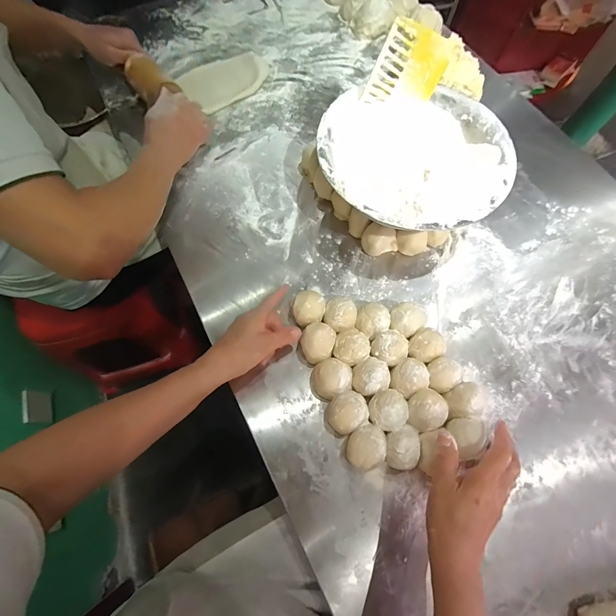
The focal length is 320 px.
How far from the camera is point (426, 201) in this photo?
0.44 m

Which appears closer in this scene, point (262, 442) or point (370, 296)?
point (262, 442)

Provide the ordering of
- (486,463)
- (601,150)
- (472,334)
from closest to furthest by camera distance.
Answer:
(486,463) → (472,334) → (601,150)

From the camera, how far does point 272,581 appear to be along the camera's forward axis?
0.42 meters

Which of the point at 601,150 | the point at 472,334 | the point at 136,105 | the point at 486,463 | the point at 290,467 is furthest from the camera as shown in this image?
the point at 601,150

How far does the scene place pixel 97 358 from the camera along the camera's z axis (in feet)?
3.33

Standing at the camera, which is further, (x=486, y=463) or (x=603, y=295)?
(x=603, y=295)

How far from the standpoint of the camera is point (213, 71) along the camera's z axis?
2.295 ft

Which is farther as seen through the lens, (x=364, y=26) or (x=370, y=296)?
(x=364, y=26)

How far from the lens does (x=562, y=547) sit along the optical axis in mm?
400

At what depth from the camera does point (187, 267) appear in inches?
20.91

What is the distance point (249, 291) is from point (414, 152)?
1.121ft

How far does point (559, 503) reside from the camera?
415 mm

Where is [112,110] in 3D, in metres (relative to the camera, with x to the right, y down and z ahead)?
(-0.421, -0.423, 0.681)

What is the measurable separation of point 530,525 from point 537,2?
6.368ft

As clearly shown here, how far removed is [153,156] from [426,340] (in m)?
0.50

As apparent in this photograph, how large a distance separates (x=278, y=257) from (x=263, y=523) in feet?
1.37

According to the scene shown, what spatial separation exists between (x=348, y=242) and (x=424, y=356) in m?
0.23

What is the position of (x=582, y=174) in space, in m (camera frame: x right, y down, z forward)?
(0.599, -0.292, 0.693)

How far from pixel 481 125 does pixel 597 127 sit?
1.77m

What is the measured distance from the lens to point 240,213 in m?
0.57

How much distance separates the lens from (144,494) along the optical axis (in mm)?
1054

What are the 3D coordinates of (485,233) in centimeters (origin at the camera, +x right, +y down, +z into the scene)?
(31.4, -13.1, 56.0)
